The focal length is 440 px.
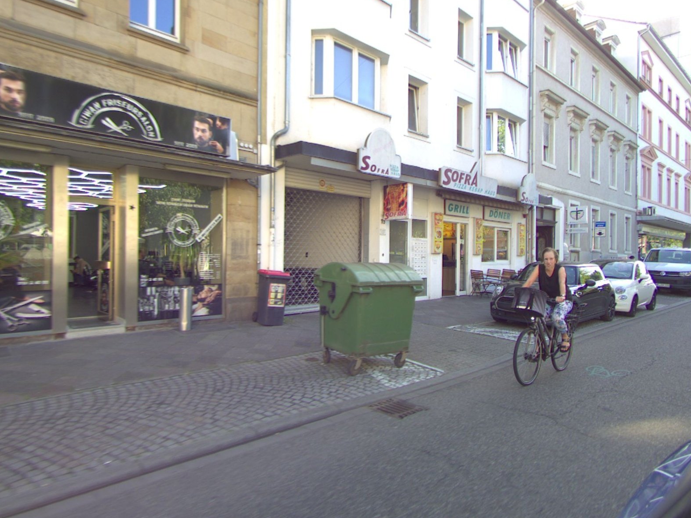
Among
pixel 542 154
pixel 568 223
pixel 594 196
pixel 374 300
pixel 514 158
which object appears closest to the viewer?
pixel 374 300

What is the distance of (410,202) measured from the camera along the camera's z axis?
11.3 m

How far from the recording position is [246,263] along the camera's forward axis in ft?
29.3

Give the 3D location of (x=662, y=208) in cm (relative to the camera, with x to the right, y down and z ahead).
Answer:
(2240, -348, 3248)

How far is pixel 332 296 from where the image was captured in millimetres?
6055

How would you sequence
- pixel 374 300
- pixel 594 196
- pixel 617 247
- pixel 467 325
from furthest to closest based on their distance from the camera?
pixel 617 247
pixel 594 196
pixel 467 325
pixel 374 300

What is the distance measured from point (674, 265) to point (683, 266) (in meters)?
0.27

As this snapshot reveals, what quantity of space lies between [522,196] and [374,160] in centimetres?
783

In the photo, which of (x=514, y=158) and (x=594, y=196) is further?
(x=594, y=196)

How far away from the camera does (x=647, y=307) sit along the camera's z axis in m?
13.5

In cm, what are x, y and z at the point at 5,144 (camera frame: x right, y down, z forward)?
(-480, -155, 585)

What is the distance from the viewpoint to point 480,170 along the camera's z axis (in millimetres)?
15016

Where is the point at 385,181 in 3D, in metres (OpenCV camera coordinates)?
(1.08, -2.02, 11.96)

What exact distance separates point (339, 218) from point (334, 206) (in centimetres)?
47

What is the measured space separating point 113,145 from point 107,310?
124 inches

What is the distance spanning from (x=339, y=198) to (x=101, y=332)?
300 inches

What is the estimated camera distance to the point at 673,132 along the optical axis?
116 ft

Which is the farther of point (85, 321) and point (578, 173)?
point (578, 173)

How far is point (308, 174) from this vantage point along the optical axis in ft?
34.4

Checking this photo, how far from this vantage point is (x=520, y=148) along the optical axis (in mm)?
16757

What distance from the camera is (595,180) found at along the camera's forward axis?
2320 centimetres

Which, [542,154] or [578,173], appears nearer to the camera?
[542,154]

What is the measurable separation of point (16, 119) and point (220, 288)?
4.33m
